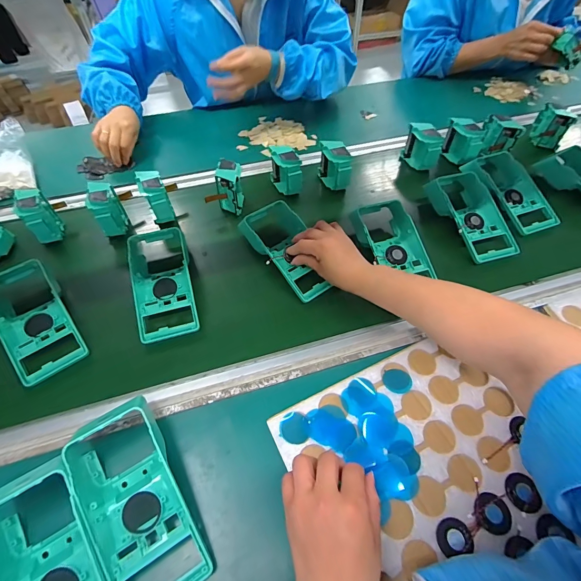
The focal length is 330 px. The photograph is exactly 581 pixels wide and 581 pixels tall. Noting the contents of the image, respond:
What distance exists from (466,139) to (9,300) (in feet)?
2.833

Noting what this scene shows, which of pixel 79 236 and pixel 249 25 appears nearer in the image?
pixel 79 236

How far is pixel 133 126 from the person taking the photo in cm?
71.2

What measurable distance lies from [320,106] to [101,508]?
3.291 feet

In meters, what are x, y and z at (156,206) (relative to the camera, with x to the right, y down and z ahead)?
(-0.235, -0.148, 0.579)

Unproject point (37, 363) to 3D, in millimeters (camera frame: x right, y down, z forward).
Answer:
(-342, 99, 446)

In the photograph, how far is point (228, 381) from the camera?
1.384 ft

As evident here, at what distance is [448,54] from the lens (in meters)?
0.953

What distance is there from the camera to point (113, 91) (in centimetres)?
71.9

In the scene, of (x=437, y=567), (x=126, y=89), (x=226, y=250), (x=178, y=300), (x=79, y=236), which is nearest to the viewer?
(x=437, y=567)

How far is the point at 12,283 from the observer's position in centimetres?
50.7

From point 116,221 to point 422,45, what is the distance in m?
1.006

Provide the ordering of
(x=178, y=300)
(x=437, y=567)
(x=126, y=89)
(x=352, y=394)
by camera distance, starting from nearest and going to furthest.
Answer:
1. (x=437, y=567)
2. (x=352, y=394)
3. (x=178, y=300)
4. (x=126, y=89)

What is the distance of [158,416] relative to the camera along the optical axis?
1.296 feet

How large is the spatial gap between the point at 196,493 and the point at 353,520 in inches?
7.33

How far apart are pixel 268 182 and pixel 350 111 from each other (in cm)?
58.7

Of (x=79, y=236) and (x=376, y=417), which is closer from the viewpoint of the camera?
(x=376, y=417)

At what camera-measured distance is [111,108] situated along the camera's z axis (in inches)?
28.66

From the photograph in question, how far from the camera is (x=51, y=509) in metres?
0.366

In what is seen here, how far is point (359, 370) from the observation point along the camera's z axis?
420 mm

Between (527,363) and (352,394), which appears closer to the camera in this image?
(527,363)

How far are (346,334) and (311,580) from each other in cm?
28.3

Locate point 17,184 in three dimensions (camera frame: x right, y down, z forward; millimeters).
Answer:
(-544, -210, 657)
